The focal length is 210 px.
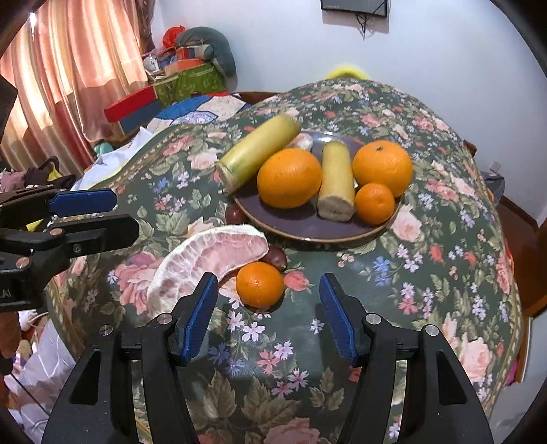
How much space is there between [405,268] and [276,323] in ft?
0.388

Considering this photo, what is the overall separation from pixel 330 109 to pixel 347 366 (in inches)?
18.02

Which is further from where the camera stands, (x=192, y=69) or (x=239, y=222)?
(x=192, y=69)

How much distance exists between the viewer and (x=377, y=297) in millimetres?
141

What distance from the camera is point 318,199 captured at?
7.34 inches

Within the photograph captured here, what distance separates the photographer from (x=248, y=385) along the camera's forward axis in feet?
0.348

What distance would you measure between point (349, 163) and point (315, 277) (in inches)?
5.08

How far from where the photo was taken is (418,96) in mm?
883

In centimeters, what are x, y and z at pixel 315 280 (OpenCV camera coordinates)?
(3.7, 4.2, 15.8)

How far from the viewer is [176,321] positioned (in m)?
0.075

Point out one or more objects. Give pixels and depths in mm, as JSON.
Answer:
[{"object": "peeled pomelo wedge", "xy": [209, 256], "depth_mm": 158}, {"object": "round table", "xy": [444, 273], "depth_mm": 145}, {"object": "loose mandarin", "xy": [260, 283], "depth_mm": 131}, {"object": "dark plate", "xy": [308, 232], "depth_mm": 181}]

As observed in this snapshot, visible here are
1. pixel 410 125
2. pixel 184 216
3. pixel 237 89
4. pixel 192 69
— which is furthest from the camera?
pixel 237 89

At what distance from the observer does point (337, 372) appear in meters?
0.109

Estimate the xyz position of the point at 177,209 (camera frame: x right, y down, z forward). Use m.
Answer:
(-0.097, -0.018, 0.214)

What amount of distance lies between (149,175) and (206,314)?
9.29 inches

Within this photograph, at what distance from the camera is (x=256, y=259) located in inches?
6.41

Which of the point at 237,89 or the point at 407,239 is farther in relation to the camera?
the point at 237,89

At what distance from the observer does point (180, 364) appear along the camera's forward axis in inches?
2.43
